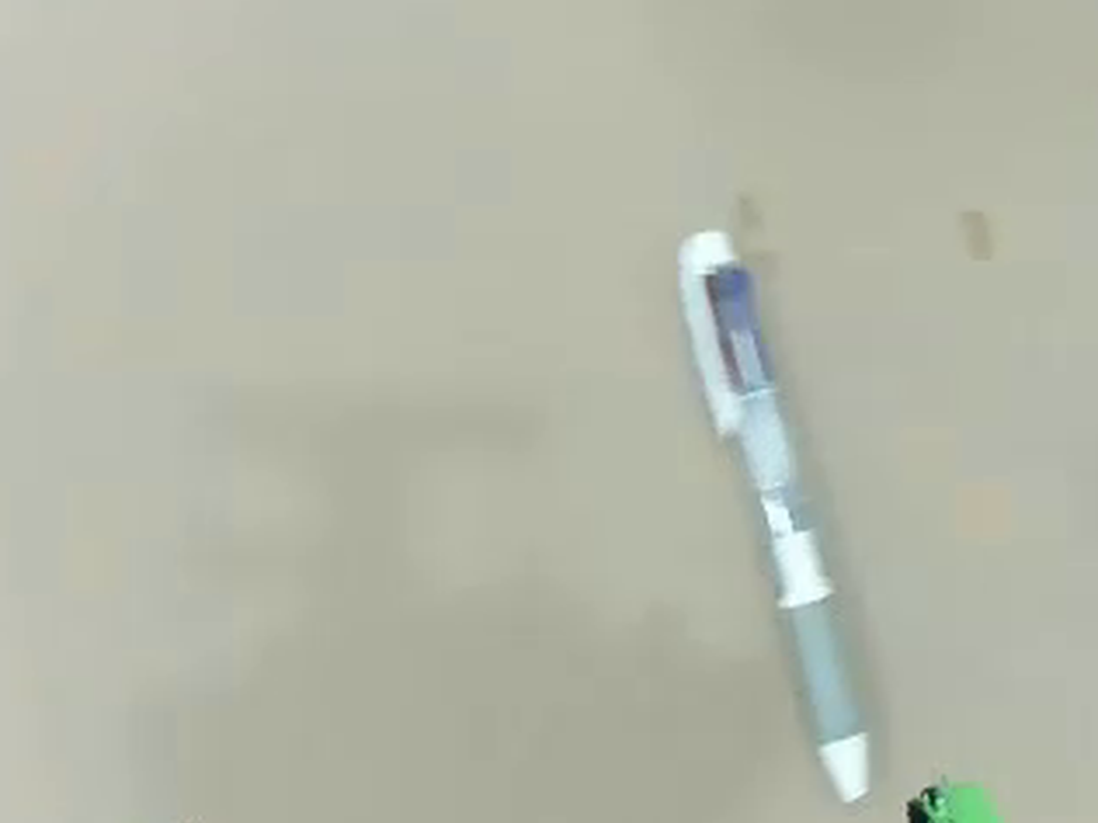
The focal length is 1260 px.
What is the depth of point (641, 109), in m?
0.31
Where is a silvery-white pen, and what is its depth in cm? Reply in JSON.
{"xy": [714, 283], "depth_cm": 29.8}
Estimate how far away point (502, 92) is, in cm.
31.2
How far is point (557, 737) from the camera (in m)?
0.31
